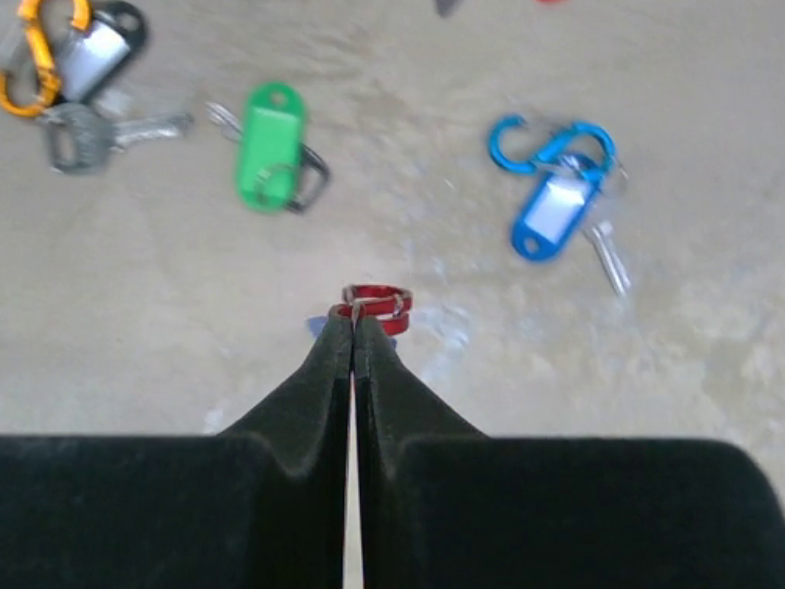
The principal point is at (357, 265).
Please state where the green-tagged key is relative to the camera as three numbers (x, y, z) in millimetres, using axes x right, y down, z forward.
(-33, -40, 231)

